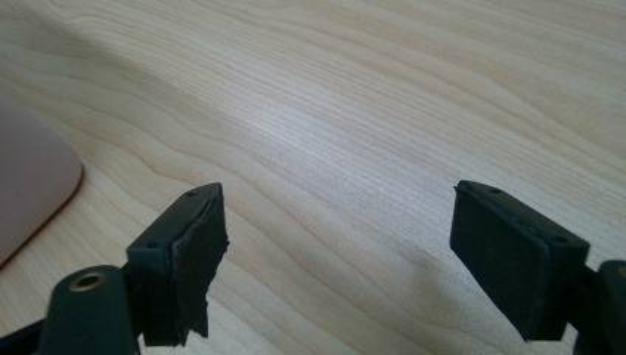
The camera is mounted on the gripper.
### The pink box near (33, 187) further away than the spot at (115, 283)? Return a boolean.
true

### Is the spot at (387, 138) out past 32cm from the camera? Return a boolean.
false

